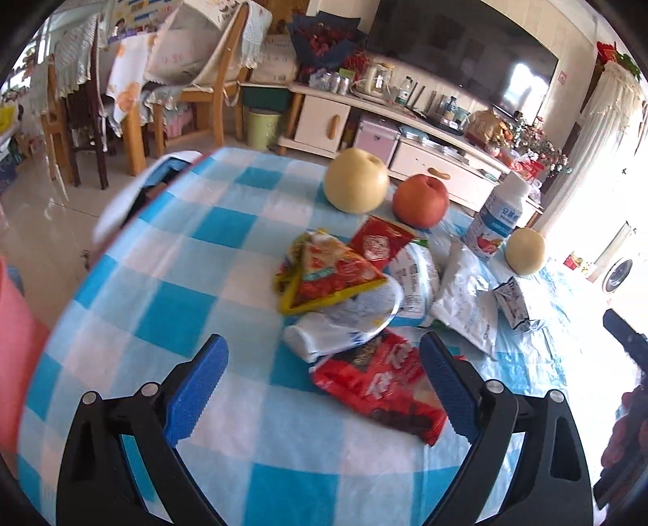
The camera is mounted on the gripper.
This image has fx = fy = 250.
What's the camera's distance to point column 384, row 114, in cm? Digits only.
110.5
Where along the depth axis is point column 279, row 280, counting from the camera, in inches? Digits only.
8.1
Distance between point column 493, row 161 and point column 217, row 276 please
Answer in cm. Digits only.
157.7
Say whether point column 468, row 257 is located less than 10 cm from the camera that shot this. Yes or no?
no
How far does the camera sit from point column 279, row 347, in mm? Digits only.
175
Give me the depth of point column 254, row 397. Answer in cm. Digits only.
14.5
